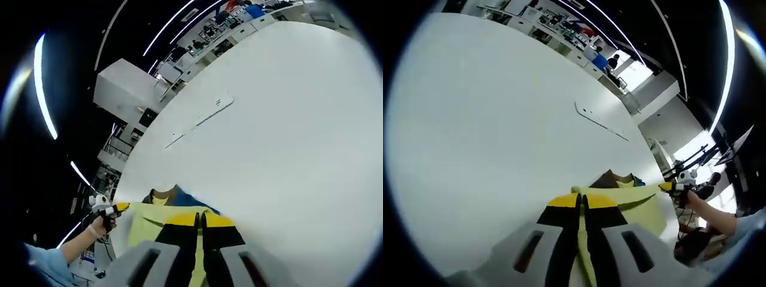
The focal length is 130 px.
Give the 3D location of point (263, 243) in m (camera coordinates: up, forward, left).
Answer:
(-0.086, 0.087, -0.062)

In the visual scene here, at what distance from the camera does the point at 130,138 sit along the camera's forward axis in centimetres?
574.9

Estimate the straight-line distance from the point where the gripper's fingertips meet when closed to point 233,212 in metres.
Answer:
0.03

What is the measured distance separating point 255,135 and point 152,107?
275.3cm

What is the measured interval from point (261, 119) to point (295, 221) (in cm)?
14.4

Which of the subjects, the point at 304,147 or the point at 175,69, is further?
the point at 175,69

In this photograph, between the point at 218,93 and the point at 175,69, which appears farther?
the point at 175,69

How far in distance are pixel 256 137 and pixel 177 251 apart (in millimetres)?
160

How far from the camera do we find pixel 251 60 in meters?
0.28

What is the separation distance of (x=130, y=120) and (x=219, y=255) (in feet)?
11.31

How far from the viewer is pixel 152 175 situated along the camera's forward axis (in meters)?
0.41

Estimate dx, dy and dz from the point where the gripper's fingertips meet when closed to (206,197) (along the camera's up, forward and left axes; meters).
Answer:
(-0.010, 0.051, 0.000)

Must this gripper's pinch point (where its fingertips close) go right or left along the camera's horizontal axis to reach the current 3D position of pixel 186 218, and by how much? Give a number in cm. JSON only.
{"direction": "left", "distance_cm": 2.2}

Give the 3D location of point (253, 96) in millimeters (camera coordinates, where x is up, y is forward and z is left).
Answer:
(109, 205, -103)

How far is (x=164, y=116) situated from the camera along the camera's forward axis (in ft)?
2.61

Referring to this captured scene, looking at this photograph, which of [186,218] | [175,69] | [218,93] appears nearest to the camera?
[186,218]

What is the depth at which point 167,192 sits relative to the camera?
0.27 meters

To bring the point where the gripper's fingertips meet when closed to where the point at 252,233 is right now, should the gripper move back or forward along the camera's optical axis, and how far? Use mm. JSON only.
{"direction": "back", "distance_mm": 27}

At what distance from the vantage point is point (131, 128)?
3185mm

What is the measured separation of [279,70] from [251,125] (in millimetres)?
149

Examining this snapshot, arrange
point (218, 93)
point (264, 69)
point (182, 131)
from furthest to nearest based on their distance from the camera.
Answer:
point (182, 131), point (218, 93), point (264, 69)

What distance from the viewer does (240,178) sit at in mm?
149

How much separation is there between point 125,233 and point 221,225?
0.53 m

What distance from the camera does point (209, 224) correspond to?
0.09m

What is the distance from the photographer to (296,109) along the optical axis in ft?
0.40

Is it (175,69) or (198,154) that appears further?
(175,69)

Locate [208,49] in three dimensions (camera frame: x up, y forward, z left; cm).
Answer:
(194.1, 174.5, -18.3)
